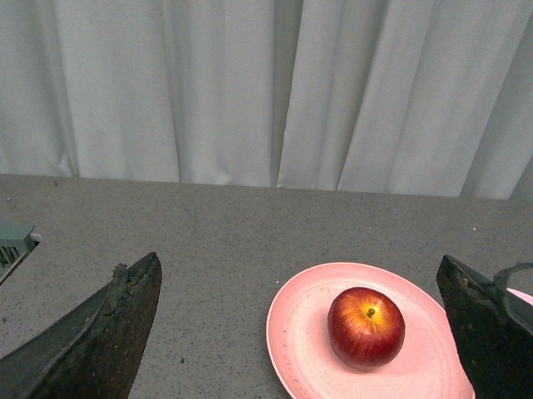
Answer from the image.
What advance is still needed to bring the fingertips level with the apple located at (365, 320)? 6.1 in.
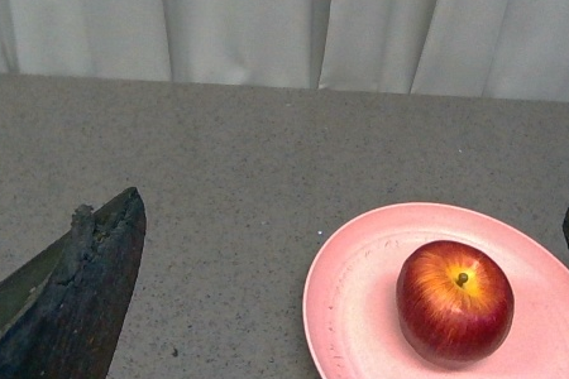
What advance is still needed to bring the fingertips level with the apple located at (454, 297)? 5.9 in.
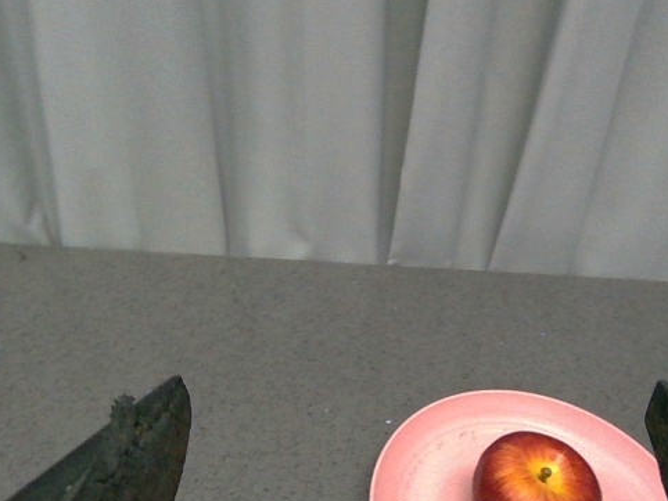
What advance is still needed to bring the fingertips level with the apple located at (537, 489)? 6.0 in.
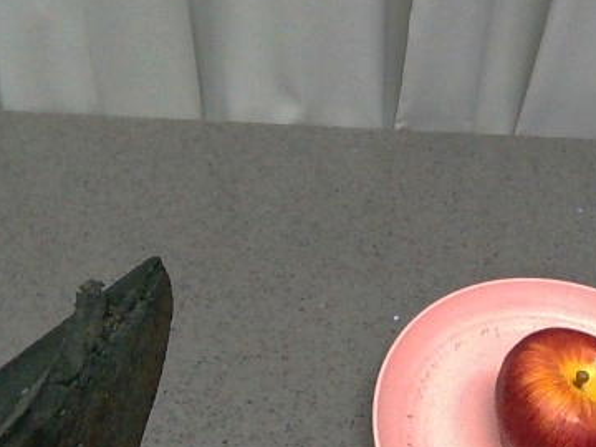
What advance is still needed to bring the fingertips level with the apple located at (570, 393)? 6.1 in.
